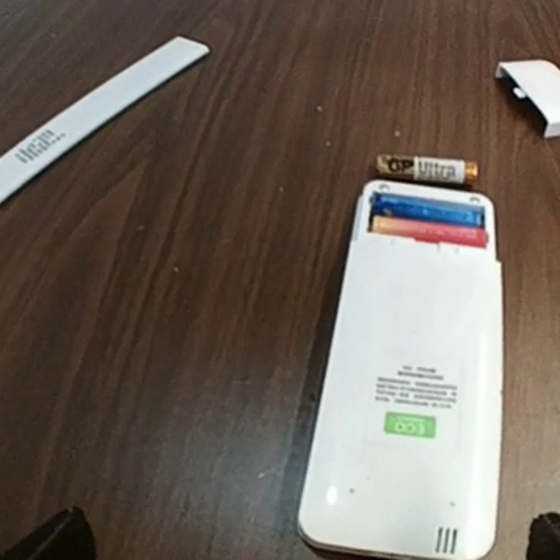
In the frame, is the blue battery at (418, 209) right or left of the jaws?
right
Keeping the blue battery at (418, 209) where it is, which way must the white strip at (113, 96) be moved to reach it, right or left?
right
down or up in the image to bring the gripper closer to the white strip at (113, 96)?
up
vertically in the picture, does the white strip at (113, 96) go down or up to reach the blue battery at (418, 209)?
down
